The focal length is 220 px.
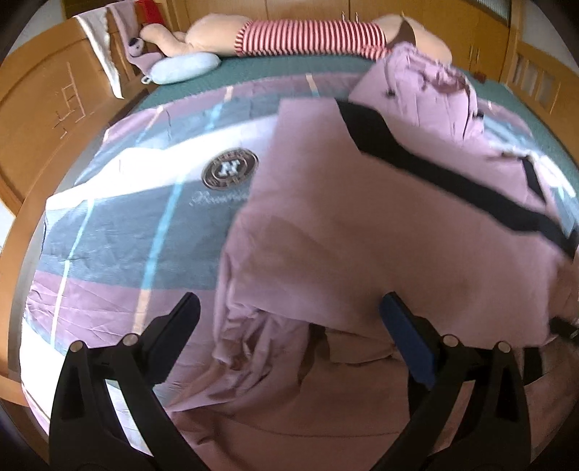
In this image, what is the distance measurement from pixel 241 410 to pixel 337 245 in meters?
0.12

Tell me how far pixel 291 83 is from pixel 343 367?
1.788 feet

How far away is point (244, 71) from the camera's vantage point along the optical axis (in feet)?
1.84

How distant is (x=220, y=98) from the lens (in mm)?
435

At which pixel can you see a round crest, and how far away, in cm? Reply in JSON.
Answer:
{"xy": [229, 169], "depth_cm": 28.5}

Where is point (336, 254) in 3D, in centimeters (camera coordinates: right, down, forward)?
(2.6, 1.3, 12.3)

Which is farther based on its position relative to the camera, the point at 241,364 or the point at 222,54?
the point at 222,54

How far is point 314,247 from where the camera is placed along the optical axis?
129 millimetres

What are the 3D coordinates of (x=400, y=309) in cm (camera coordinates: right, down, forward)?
(4.8, 3.4, 8.5)

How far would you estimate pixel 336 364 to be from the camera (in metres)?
0.12

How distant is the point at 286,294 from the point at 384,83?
0.35 metres

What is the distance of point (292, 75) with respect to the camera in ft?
1.64

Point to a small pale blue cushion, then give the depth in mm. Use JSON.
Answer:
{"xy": [185, 67], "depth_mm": 542}

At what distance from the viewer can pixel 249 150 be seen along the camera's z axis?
303mm

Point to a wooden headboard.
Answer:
(40, 127)

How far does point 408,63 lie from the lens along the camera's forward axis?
1.253 ft

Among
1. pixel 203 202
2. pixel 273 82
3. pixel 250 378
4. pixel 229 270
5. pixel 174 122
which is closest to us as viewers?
pixel 250 378

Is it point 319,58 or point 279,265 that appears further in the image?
point 319,58

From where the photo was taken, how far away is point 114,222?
0.26 metres

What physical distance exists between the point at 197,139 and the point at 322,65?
521mm
